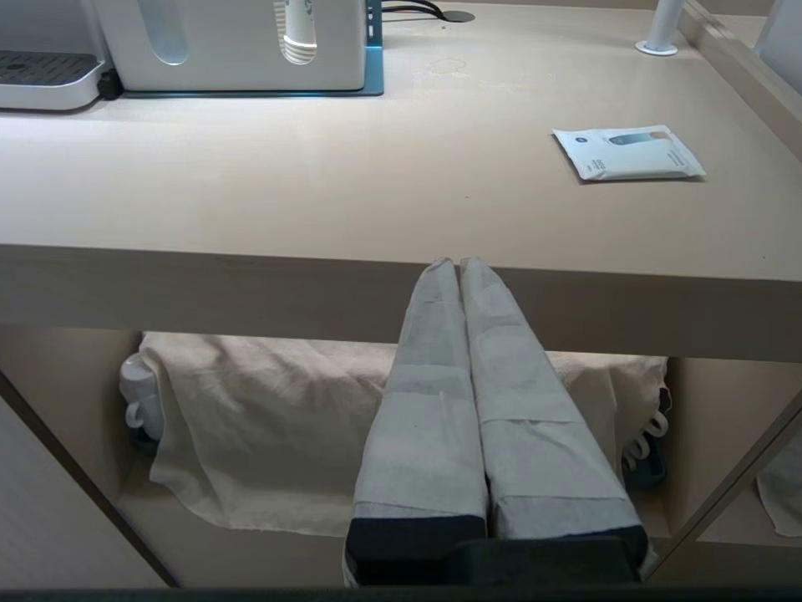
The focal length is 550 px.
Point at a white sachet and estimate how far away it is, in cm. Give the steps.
Pixel: (635, 153)
Edge pixels: (567, 154), (689, 150)
Size in pixels = √((689 − 567)² + (154 − 150)²) = 122 px
Actual size ≈ 12.1 cm
Depth = focal length × actual size / size in pixels = 550 × 12.1 / 122 = 54.5 cm
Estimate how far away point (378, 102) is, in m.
0.619
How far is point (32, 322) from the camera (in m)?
0.503
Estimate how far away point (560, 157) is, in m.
0.534
